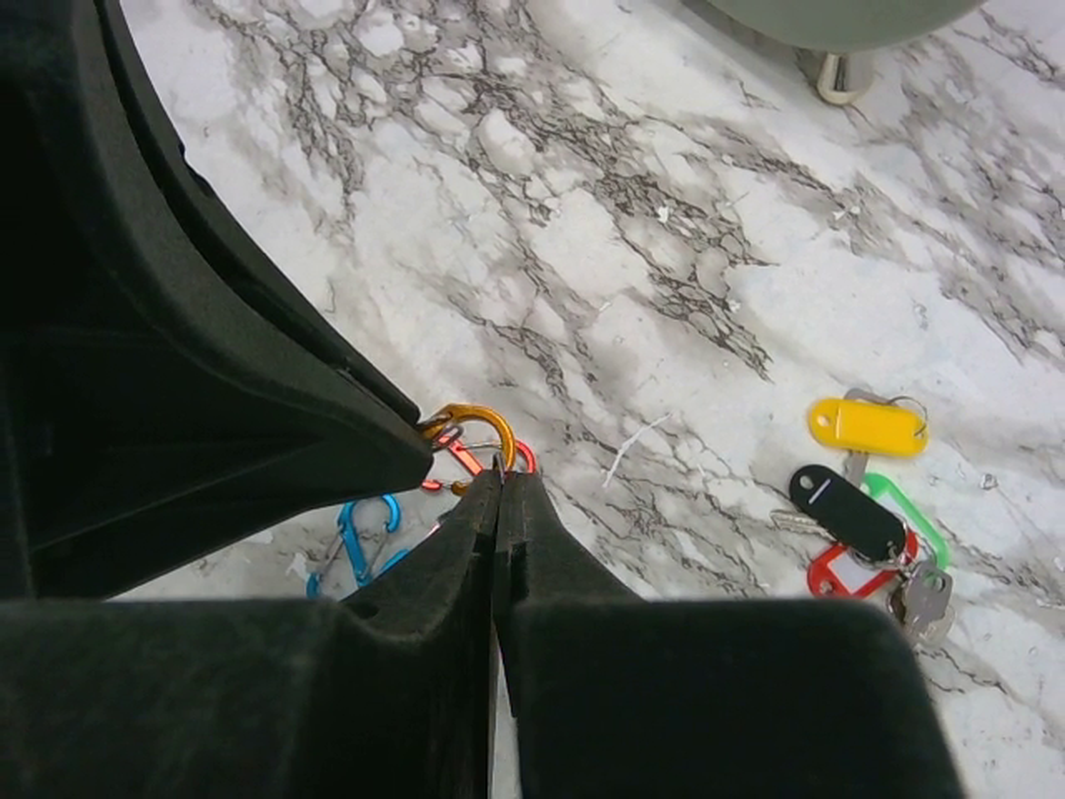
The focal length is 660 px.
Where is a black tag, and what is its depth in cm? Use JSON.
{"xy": [859, 523], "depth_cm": 26.0}
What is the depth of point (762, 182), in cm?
31.8
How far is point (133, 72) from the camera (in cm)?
8.1
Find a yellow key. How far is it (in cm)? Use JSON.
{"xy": [841, 423], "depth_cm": 27.8}
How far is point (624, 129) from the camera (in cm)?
32.3
